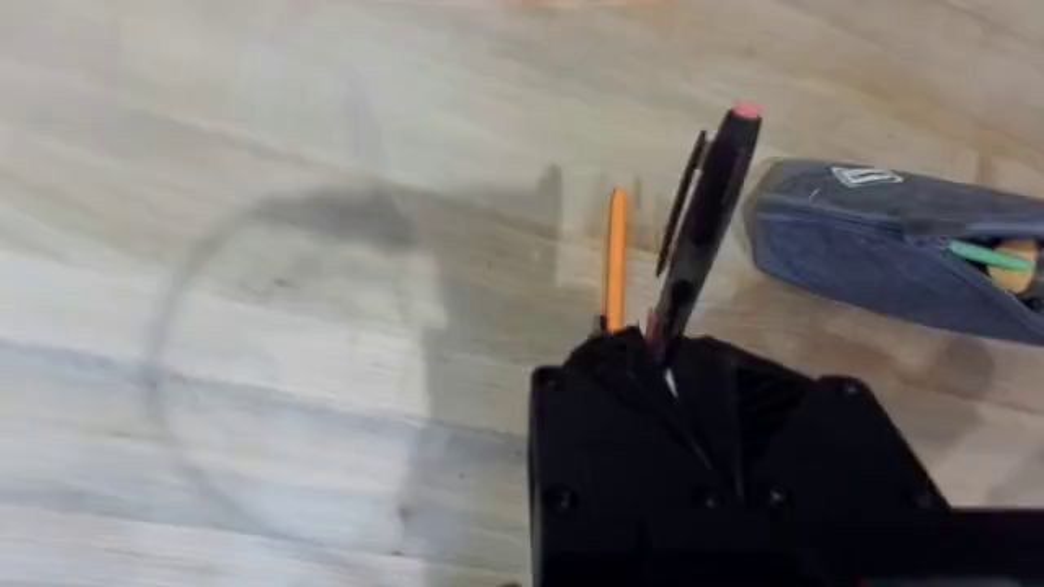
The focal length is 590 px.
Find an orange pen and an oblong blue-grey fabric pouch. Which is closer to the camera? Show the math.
Orange pen: at (617, 203), depth ≈ 38.5 cm
Oblong blue-grey fabric pouch: at (853, 225), depth ≈ 33.8 cm
Compare the depths: 33.8 < 38.5
Closer: oblong blue-grey fabric pouch
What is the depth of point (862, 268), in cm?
36.2
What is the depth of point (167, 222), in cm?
34.2
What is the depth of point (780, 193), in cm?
37.4
